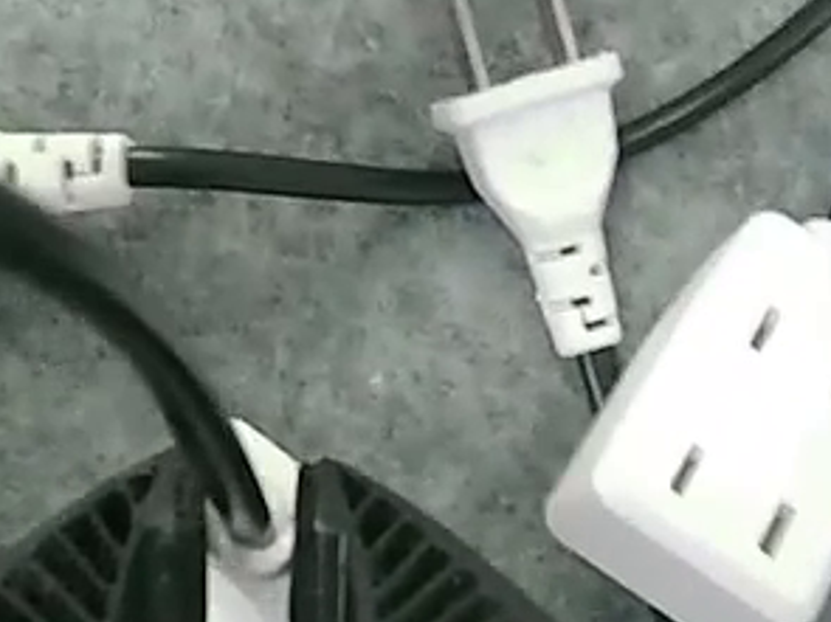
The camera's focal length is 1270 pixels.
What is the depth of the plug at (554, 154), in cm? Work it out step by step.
Real span ≈ 1.9 cm
Edge pixels: (463, 154), (615, 154)
Apparent span = 615 - 463 = 152 px
Distance = focal length * real span / apparent span = 1270 * 1.9 / 152 = 15.9 cm
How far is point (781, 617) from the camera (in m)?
0.145
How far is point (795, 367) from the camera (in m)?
0.148
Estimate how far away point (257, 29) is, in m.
0.173
